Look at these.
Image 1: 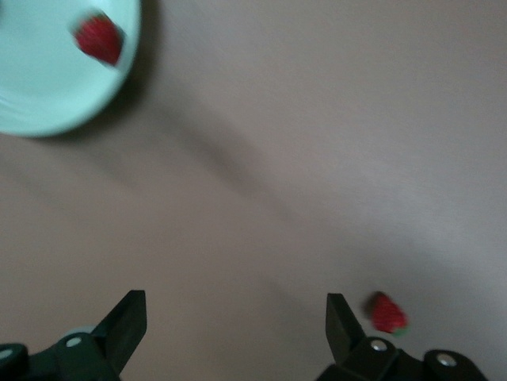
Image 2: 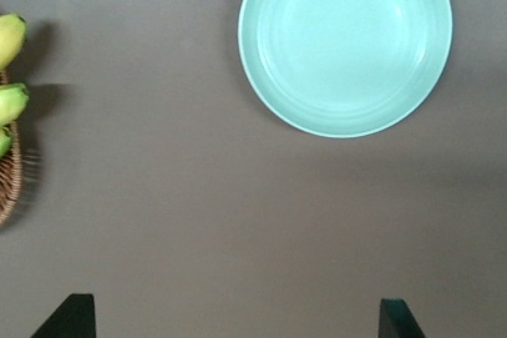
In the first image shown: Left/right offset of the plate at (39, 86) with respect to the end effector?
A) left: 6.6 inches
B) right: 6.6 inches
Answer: A
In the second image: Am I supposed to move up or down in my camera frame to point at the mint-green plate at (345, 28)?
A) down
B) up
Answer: B
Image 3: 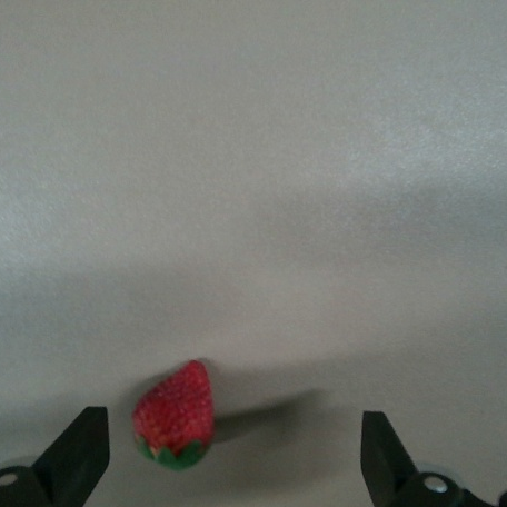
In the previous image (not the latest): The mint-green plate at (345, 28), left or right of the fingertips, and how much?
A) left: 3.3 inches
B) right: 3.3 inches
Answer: B
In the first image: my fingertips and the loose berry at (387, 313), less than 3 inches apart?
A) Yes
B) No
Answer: B
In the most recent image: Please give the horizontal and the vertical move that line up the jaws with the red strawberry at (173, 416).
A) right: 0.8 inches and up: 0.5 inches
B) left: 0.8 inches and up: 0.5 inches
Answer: B
